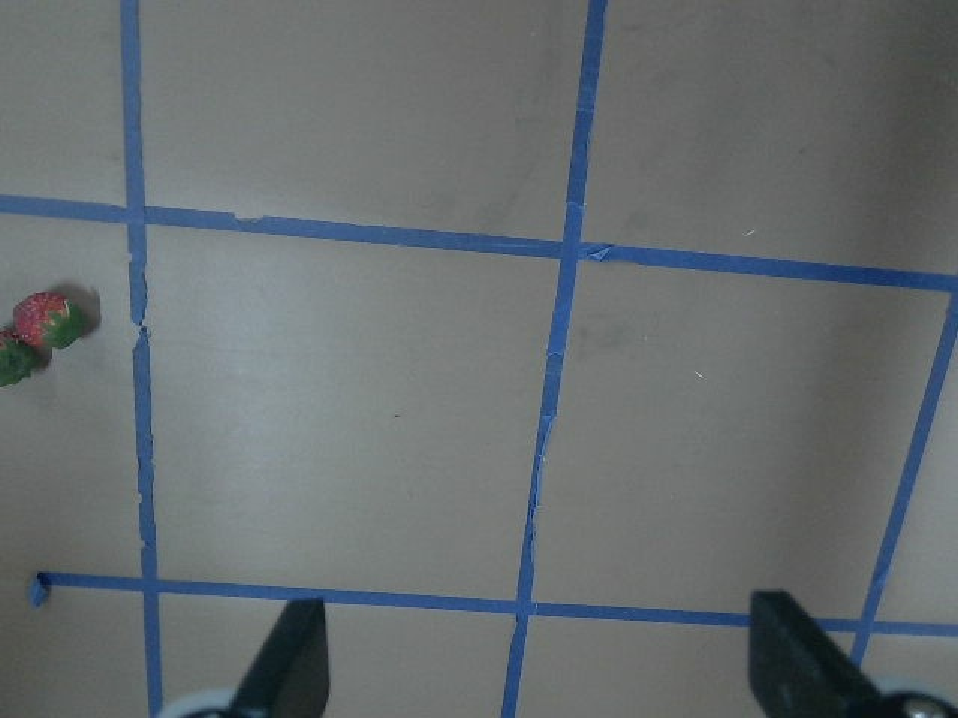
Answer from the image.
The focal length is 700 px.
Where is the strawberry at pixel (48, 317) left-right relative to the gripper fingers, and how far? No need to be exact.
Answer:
Left 247 millimetres.
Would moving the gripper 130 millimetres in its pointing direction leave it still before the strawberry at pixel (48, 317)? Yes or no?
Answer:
Yes.
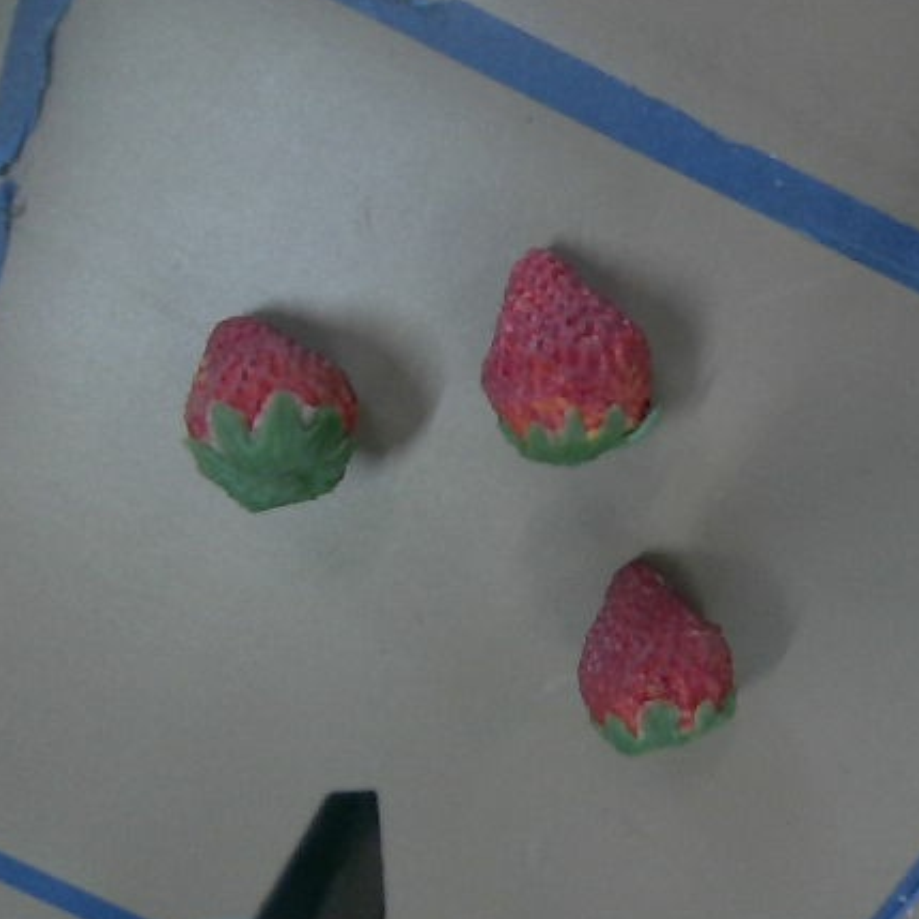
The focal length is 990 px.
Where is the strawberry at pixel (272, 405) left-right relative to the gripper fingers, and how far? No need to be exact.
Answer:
Left 71 millimetres.
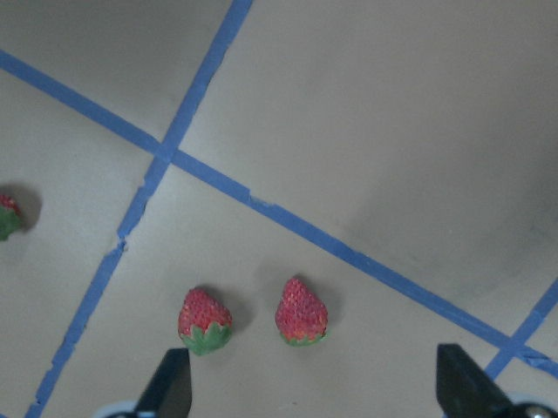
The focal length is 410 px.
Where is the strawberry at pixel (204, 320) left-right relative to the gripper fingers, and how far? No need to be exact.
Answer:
Left 56 millimetres.
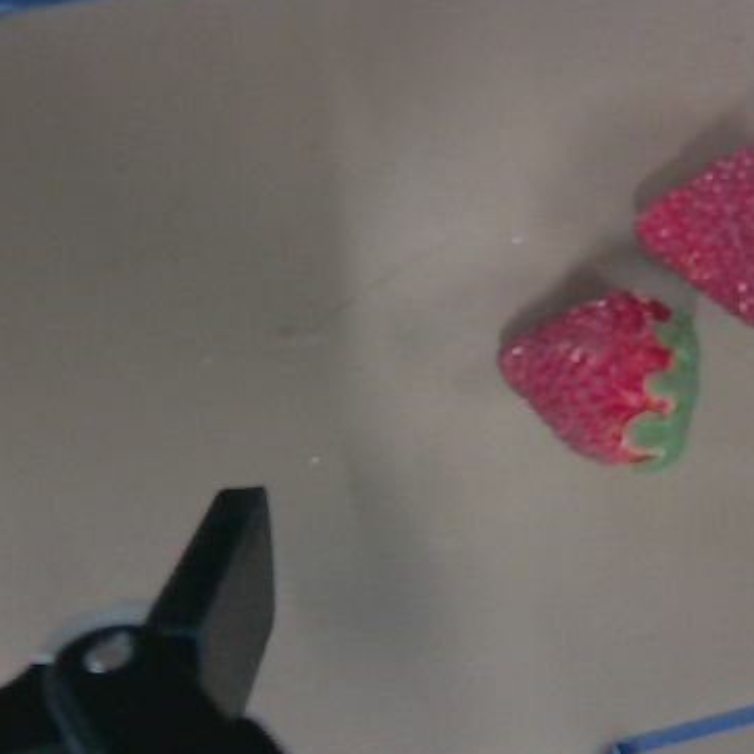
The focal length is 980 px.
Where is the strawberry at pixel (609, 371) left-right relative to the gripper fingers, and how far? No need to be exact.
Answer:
Right 10 millimetres.
